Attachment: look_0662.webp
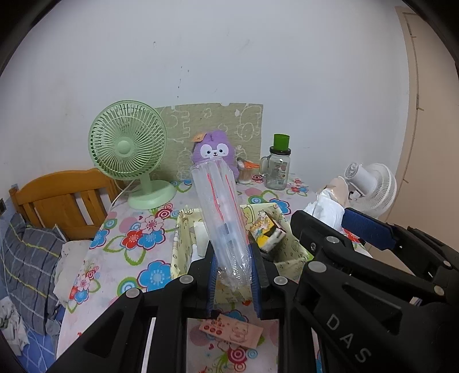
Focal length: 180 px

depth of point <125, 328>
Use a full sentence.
The distance between the lens and point <125, 328> is 4.2 cm.
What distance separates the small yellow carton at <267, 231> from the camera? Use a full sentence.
The camera's distance to the small yellow carton at <267, 231> comes out to 30.6 cm.
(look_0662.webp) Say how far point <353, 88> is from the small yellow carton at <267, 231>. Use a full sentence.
Taking depth into account, point <353, 88> and the small yellow carton at <267, 231> are 82.7 cm apart.
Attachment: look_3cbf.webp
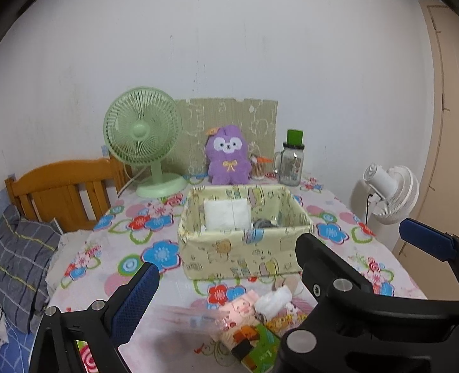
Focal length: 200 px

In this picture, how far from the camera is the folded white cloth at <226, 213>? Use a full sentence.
By my estimate, the folded white cloth at <226, 213> is 37.4 cm from the camera.
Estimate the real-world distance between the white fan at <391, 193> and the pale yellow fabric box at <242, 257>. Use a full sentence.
The distance of the white fan at <391, 193> from the pale yellow fabric box at <242, 257> is about 76.9 cm.
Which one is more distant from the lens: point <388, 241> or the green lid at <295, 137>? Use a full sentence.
Of the two, point <388, 241> and the green lid at <295, 137>, the farther is point <388, 241>.
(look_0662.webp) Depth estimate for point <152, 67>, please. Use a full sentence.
The camera's distance to point <152, 67> comes out to 43.2 cm.
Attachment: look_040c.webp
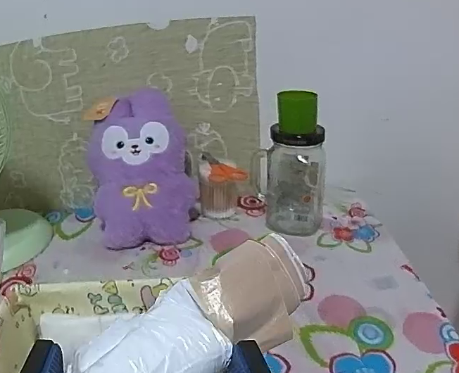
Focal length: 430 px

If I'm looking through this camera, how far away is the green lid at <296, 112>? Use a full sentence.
The photo places the green lid at <296, 112> at a depth of 53.6 cm.
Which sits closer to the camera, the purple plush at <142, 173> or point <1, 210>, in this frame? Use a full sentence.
The nearer to the camera, of the purple plush at <142, 173> and point <1, 210>, is the purple plush at <142, 173>.
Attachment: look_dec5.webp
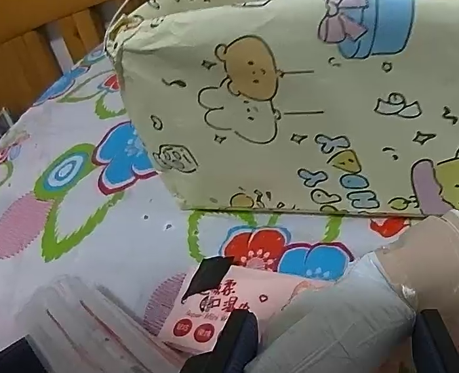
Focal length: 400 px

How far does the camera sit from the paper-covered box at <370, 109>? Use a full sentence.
Relative to the camera, the paper-covered box at <370, 109> sits at a depth of 12.9 cm.
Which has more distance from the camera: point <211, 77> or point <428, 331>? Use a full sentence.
Of point <428, 331> and point <211, 77>, the more distant from the viewpoint is point <211, 77>.
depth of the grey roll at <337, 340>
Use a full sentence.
The range from the camera to the grey roll at <337, 340> is 10.4 cm.
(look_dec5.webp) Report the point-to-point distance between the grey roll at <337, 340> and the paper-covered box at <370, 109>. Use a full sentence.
Measured point to point, the grey roll at <337, 340> and the paper-covered box at <370, 109> are 7.6 cm apart.
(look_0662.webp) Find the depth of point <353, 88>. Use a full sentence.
The photo places point <353, 88> at a depth of 56.5 cm.
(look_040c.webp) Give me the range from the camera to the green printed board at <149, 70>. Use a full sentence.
The camera sees the green printed board at <149, 70> at a depth of 62.5 cm.
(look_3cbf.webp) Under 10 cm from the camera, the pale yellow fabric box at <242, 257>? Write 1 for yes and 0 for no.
0
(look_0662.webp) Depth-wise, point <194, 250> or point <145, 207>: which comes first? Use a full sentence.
Between point <145, 207> and point <194, 250>, the nearer to the camera turns out to be point <194, 250>.
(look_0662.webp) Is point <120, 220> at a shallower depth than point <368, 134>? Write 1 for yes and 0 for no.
1
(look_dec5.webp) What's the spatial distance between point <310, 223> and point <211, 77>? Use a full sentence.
The straight-line distance between point <310, 223> and point <211, 77> is 8.0 cm.
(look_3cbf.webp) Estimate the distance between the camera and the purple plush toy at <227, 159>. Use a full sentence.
In camera coordinates, the purple plush toy at <227, 159> has a depth of 61.0 cm.
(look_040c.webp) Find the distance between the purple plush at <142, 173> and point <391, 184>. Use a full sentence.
The actual distance between the purple plush at <142, 173> and point <391, 184> is close to 45.1 cm.
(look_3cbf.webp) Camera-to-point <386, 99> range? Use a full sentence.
By my estimate, point <386, 99> is 66.3 cm from the camera.
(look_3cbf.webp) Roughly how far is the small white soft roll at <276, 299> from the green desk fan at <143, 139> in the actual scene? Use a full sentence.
The green desk fan at <143, 139> lies at a distance from the small white soft roll at <276, 299> of about 45.6 cm.
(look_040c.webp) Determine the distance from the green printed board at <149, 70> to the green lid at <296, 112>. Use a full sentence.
A straight line from the green printed board at <149, 70> to the green lid at <296, 112> would be 23.3 cm long.
